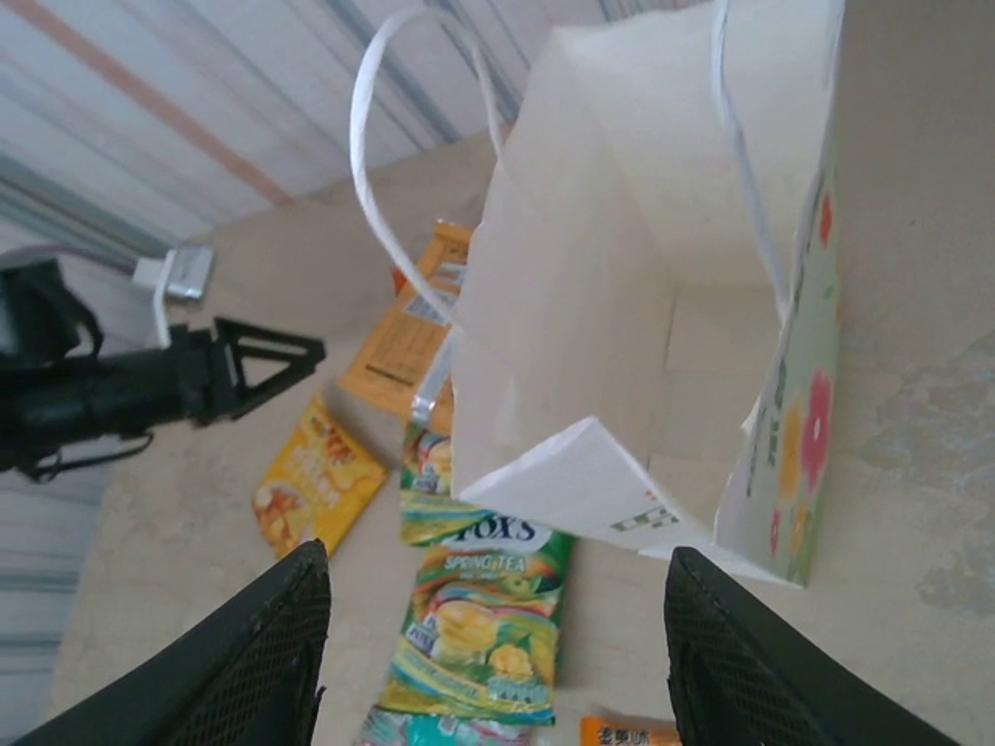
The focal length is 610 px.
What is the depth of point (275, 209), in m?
0.829
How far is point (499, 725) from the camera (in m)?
0.414
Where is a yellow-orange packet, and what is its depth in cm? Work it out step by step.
Position in the image: (316, 488)
Opposite edges: (271, 545), (350, 436)
Apparent size = √((350 − 271)² + (545 − 436)²) = 135 px
Actual size ≈ 13.6 cm
Depth = focal length × actual size / apparent size = 610 × 13.6 / 135 = 61.5 cm
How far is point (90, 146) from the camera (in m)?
0.743
